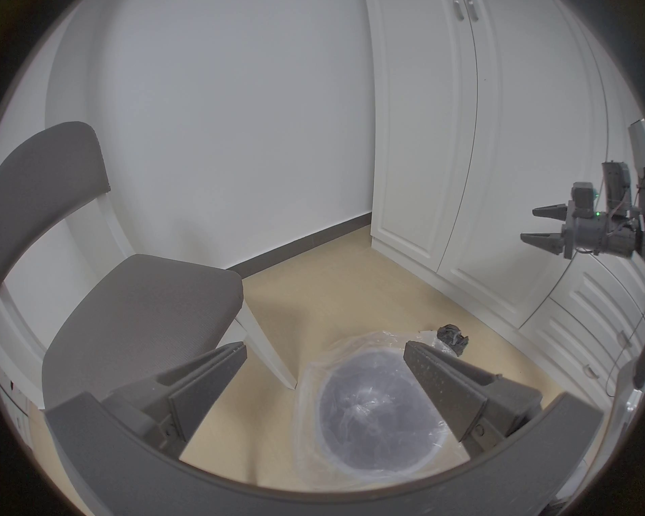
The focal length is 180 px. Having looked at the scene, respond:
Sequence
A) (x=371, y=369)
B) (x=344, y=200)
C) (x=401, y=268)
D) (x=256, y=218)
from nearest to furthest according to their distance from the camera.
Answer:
(x=371, y=369)
(x=256, y=218)
(x=401, y=268)
(x=344, y=200)

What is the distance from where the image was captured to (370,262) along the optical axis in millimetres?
877

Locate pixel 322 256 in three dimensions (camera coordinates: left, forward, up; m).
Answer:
(0.001, 0.951, 0.011)

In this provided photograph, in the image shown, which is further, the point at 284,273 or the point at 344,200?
the point at 344,200

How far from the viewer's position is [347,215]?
1.039 m

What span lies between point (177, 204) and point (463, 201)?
1.003m

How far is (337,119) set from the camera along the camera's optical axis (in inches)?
27.52

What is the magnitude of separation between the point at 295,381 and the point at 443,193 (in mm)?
764

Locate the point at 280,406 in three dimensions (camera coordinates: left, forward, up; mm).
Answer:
(119, 394, -422)

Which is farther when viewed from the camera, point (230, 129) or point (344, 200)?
point (344, 200)

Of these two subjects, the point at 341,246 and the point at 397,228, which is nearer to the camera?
the point at 397,228

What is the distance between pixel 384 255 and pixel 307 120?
2.479ft

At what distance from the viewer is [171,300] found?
0.165 meters

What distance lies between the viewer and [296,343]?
1.838 feet

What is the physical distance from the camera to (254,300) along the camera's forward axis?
726 millimetres

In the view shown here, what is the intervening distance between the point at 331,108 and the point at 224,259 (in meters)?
0.861

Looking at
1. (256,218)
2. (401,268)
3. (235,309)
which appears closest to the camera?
(235,309)

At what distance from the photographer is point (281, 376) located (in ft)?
1.169

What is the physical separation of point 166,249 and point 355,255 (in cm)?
89.0

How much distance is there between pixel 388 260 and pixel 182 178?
0.983m

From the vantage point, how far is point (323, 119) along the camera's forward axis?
668 mm

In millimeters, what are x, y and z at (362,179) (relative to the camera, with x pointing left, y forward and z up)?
(-238, 968, 464)

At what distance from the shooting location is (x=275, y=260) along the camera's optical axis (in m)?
0.903
